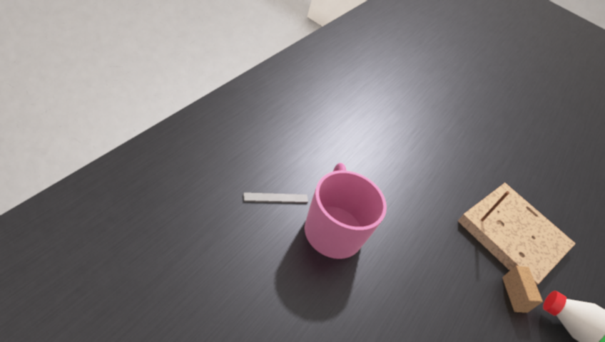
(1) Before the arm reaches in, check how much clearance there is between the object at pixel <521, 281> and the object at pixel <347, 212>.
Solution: about 207 mm
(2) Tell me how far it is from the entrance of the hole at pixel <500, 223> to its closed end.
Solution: about 4 mm
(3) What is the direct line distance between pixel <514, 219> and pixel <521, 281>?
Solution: about 125 mm
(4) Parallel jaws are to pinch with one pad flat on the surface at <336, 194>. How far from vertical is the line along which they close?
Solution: about 86°
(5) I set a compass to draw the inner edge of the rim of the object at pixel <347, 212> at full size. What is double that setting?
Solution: about 86 mm
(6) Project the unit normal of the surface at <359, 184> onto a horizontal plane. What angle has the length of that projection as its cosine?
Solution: about 2°
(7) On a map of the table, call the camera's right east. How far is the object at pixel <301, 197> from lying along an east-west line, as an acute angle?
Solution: about 8°
